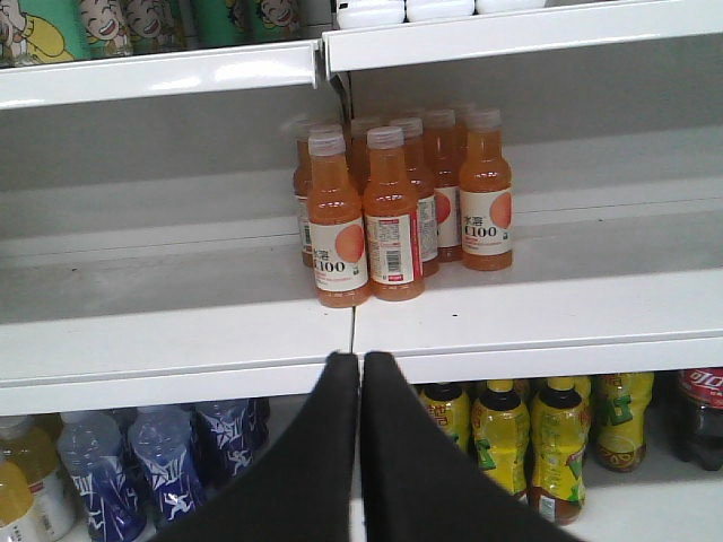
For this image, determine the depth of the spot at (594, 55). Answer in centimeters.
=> 76.9 centimeters
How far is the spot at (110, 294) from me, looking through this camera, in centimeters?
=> 75.2 centimeters
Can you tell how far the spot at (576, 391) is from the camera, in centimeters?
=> 65.7 centimeters
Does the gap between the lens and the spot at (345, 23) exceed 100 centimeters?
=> no
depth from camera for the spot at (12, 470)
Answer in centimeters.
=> 66.0 centimeters
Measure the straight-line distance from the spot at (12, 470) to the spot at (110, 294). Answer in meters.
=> 0.233 meters
